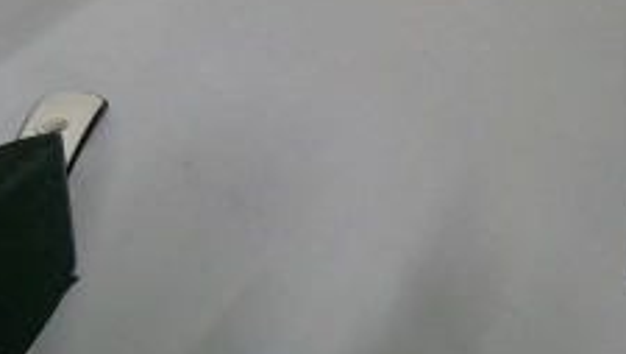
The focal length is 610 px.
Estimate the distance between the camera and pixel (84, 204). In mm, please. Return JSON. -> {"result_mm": 151}
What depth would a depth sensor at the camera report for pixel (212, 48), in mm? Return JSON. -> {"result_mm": 189}
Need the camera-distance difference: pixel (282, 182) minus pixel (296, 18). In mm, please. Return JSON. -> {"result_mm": -39}
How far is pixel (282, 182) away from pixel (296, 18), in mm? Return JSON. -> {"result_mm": 68}
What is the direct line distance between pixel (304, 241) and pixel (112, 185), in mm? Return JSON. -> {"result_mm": 51}
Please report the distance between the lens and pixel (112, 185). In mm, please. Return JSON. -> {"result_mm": 156}
